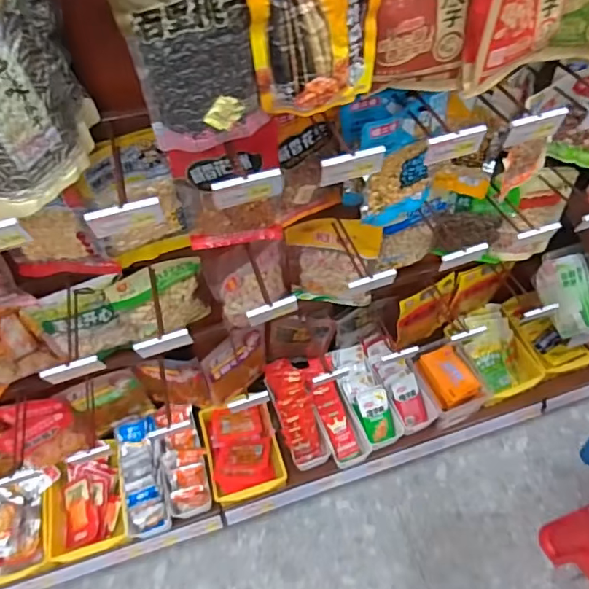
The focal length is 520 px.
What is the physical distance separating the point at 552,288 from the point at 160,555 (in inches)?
47.56

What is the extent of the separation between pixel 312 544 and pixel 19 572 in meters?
0.687

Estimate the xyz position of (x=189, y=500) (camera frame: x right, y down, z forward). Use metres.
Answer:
(-0.241, 0.473, 1.235)

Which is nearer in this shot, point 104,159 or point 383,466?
point 104,159

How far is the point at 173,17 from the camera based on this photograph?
0.495m

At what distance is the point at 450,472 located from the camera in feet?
4.886

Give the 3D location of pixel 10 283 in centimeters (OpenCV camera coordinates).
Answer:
(-44.2, -1.9, 82.5)

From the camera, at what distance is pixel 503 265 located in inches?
50.90

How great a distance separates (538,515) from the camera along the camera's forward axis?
1457 mm

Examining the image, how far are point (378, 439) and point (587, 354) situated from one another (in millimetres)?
640

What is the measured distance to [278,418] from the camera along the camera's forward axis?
1304mm

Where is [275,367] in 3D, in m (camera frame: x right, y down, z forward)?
(-0.050, 0.187, 1.379)

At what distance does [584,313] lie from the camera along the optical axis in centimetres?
116.0

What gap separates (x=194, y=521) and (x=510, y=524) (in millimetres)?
845

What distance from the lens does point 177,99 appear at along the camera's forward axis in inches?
21.75

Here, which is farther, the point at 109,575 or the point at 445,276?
the point at 109,575

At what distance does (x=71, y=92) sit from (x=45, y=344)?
0.559 m

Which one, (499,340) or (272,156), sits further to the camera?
(499,340)

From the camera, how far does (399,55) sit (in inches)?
23.85

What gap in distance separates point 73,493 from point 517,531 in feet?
3.818

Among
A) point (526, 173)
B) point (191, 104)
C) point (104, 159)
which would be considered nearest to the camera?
point (191, 104)

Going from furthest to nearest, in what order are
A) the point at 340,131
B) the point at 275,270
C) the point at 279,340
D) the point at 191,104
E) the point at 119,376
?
the point at 279,340 > the point at 119,376 > the point at 275,270 > the point at 340,131 > the point at 191,104

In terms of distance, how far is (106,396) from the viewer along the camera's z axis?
1.218 m
